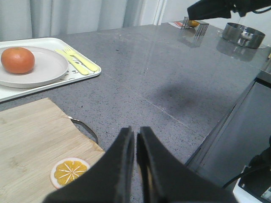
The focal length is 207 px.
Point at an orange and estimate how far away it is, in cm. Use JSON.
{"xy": [17, 60], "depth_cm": 47.9}
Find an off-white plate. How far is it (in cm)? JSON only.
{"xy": [48, 67], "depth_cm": 57.1}
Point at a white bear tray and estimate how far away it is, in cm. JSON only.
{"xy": [80, 77], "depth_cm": 56.3}
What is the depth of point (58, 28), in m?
0.79
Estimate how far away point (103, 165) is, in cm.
7.7
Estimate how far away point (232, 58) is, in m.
1.01
